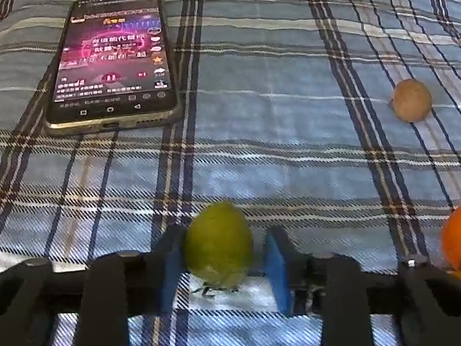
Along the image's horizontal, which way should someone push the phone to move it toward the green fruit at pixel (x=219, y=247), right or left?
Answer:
right
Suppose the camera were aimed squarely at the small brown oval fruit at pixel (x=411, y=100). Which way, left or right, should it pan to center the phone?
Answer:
left
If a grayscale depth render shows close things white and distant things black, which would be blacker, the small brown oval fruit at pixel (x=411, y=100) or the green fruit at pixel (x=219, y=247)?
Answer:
the small brown oval fruit
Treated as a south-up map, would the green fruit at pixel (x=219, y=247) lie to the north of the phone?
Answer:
yes
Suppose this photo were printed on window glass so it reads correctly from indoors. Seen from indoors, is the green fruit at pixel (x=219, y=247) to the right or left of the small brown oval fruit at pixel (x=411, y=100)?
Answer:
left
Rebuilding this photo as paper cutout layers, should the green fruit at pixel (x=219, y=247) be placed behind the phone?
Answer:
no
